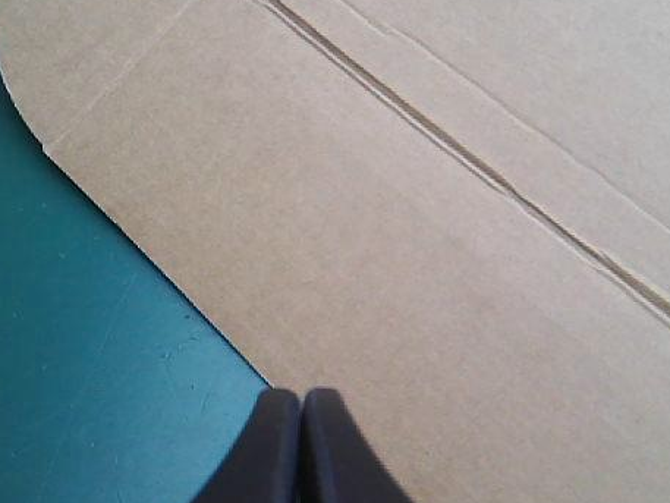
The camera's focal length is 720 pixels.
From the viewpoint of this photo, the surface at (x=500, y=120) is 29 centimetres away.
From the viewpoint of this photo, the surface at (x=252, y=217) is 26 centimetres away.
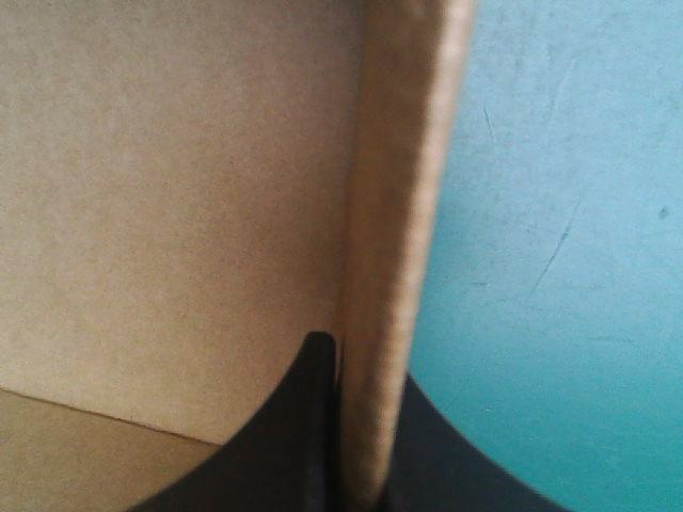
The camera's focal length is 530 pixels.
From the viewpoint of this photo, the surface at (x=666, y=330) is 21 centimetres away.
From the viewpoint of this photo, the surface at (x=149, y=232) is 22 centimetres away.
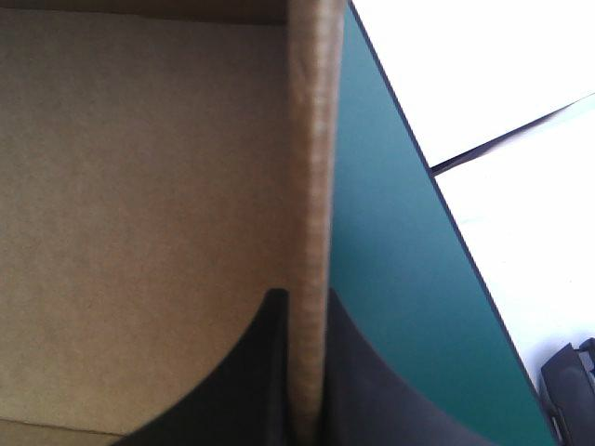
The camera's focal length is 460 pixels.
From the viewpoint of this photo, the surface at (x=125, y=150) is 16 centimetres away.
From the viewpoint of this photo, the surface at (x=385, y=426) is 6 centimetres away.
